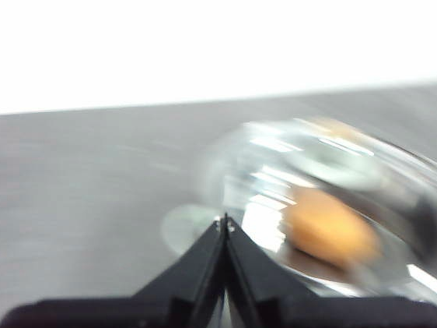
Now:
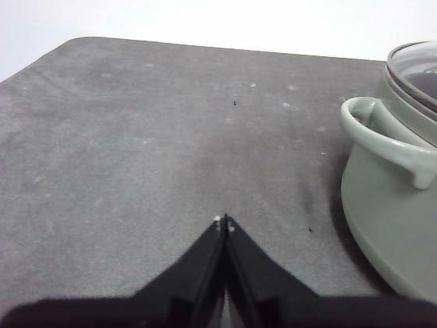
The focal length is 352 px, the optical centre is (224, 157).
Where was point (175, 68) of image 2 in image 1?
[48, 144]
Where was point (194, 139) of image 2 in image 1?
[74, 228]
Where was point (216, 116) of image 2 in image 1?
[94, 195]
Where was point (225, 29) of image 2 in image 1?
[93, 90]
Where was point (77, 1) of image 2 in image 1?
out of view
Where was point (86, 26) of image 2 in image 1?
out of view
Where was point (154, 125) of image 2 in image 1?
[33, 222]
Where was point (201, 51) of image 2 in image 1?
[73, 116]
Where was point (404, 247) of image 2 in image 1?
hidden
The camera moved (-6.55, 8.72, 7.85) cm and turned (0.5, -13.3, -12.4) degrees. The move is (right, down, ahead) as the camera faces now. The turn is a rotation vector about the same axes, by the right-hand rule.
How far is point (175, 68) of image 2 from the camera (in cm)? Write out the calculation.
Same point in image 1: (48, 144)
Lens distortion: small
Without the rotation = (48, 144) rotated by (-0.5, 13.3, 12.4) degrees = (146, 122)
Disparity in y = 122 - 68 = 54 px
Pixels from centre = 122 - 157 = -35 px
Depth = (focal length * move down - pixels from centre * move ahead) / disparity = (352 * 8.72 - (-35) * 7.85) / 54 = (3069.44 - (-274.75)) / 54 = 3344.19 / 54 = 61.9 cm
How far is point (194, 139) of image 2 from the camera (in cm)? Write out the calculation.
Same point in image 1: (74, 228)
Lens distortion: small
Without the rotation = (74, 228) rotated by (-0.5, 13.3, 12.4) degrees = (152, 203)
Disparity in y = 203 - 139 = 64 px
Pixels from centre = 203 - 157 = 46 px
Depth = (focal length * move down - pixels from centre * move ahead) / disparity = (352 * 8.72 - 46 * 7.85) / 64 = (3069.44 - 361.1) / 64 = 2708.34 / 64 = 42.3 cm
